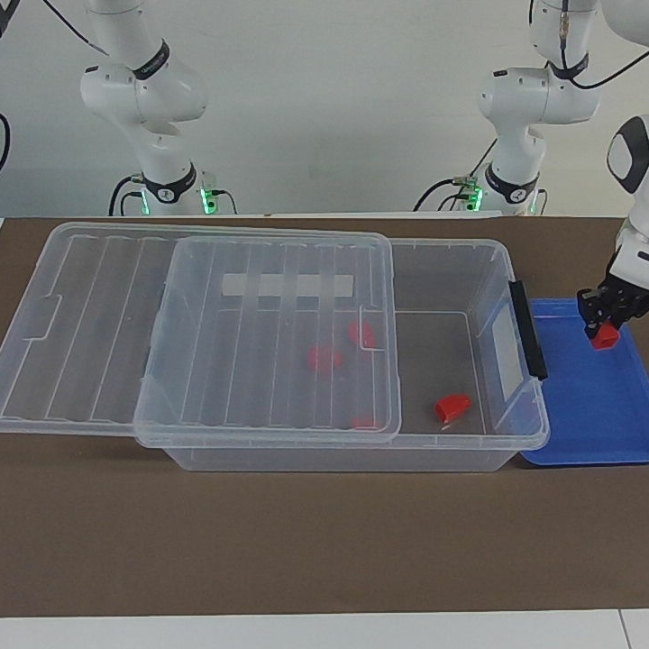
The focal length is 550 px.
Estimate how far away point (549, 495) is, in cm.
89.0
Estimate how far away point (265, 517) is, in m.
0.86
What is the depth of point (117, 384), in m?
0.78
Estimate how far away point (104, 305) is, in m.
0.85
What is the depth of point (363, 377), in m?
0.81
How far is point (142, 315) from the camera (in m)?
0.86
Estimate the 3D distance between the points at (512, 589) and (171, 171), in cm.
106.0
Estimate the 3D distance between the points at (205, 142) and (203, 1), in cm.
44.8
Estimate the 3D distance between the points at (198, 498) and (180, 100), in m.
0.75
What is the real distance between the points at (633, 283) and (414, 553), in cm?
49.5
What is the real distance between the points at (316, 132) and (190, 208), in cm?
62.8
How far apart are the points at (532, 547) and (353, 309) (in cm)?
45.4
